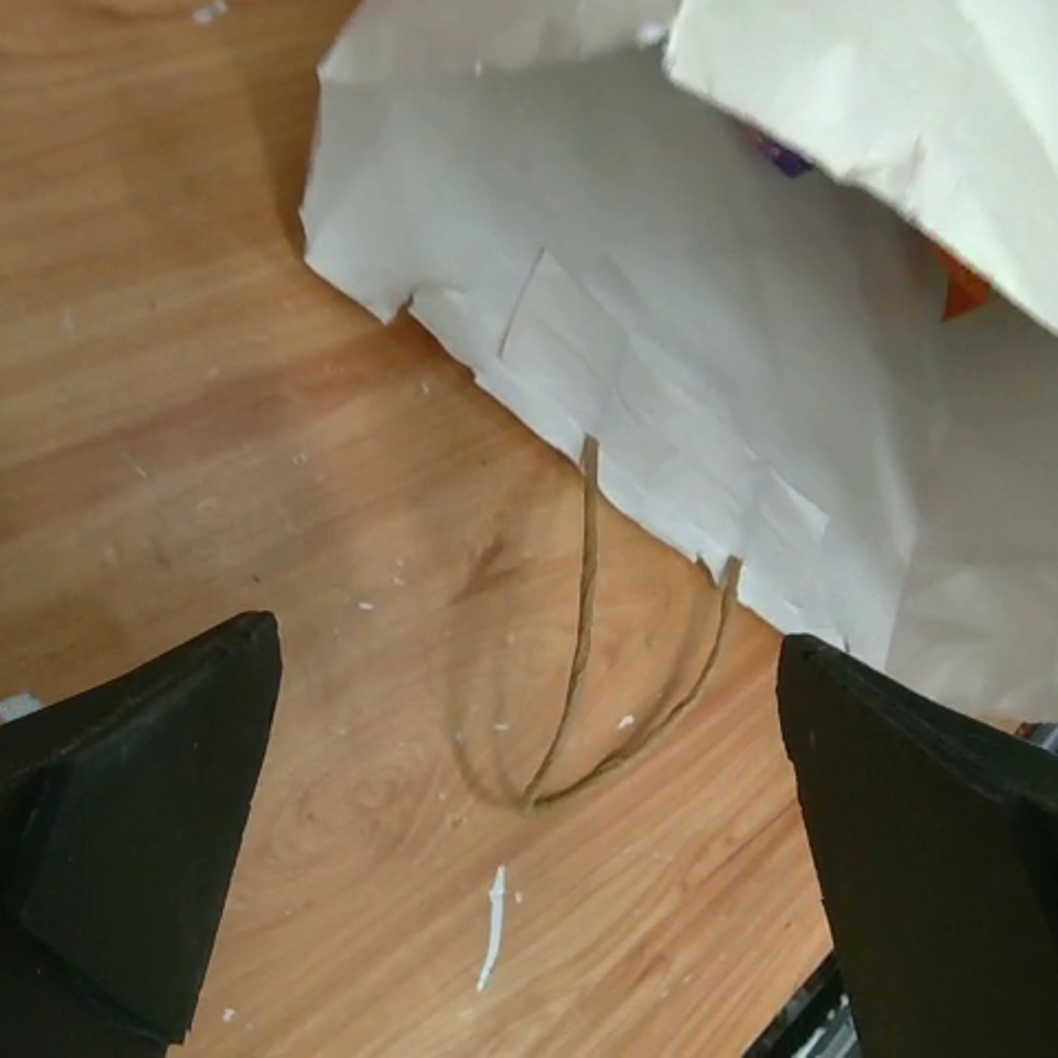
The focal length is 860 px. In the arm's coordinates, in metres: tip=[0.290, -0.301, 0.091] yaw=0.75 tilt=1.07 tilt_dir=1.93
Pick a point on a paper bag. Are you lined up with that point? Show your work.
Paper bag: pixel (538, 177)
Where the gripper would land, going straight down: (345, 626)
Error right in the image ≈ 0.049 m
Error up in the image ≈ 0.128 m
Image right, in the arm's axes = (cos(yaw), sin(yaw)) = (cos(0.75), sin(0.75)) = (0.732, 0.682)
Image up, in the arm's axes = (-sin(yaw), cos(yaw)) = (-0.682, 0.732)
Move = error right × image right + error up × image up = 0.049 × (0.732, 0.682) + 0.128 × (-0.682, 0.732) = (-0.051, 0.127) m
New position = tip + move = (0.290, -0.301) + (-0.051, 0.127) = (0.239, -0.174) m
Distance to move = √((-0.051)² + 0.127²) = 0.137 m
Lined up (within 0.02 m)? 0.137 ≥ 0.02, so no
